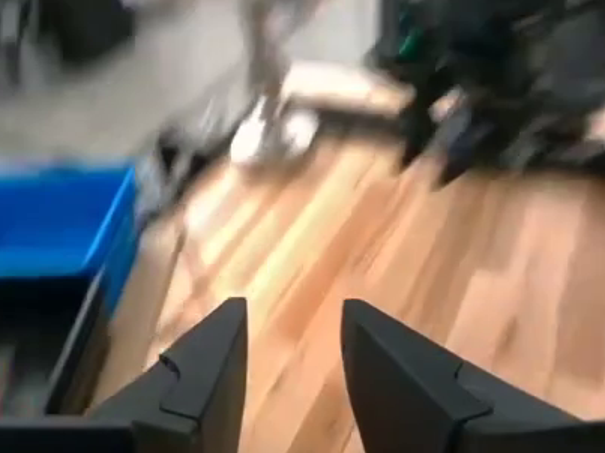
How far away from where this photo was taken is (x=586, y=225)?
1.998ft

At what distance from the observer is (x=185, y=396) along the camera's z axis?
0.199 ft

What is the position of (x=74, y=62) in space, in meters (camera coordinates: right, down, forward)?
(-1.553, -1.118, 3.187)

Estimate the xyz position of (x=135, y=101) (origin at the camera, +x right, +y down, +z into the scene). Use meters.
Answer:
(-1.055, -0.791, 2.999)

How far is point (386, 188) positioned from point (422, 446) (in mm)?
647

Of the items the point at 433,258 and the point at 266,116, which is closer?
the point at 433,258

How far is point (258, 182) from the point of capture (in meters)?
0.74

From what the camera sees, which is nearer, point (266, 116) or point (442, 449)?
point (442, 449)

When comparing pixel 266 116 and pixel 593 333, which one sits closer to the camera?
pixel 593 333

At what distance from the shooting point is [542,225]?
61.6cm

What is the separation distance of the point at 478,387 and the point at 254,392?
0.44 m

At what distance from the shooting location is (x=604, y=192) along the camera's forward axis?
649mm

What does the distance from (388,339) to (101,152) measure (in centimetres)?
278.2

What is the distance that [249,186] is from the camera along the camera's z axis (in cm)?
73.6

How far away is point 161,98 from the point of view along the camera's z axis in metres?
3.00

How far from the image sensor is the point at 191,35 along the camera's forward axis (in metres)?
3.79

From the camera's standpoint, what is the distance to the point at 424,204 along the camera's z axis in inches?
26.29

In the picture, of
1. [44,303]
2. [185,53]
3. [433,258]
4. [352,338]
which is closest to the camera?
[352,338]

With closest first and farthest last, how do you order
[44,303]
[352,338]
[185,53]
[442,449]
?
[442,449]
[352,338]
[44,303]
[185,53]

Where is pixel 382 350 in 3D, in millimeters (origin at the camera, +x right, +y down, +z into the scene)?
(13, 20, 80)

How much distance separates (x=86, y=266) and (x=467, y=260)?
0.43 metres

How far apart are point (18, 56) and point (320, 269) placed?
3.35 metres

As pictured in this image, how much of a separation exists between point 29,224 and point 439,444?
444 millimetres
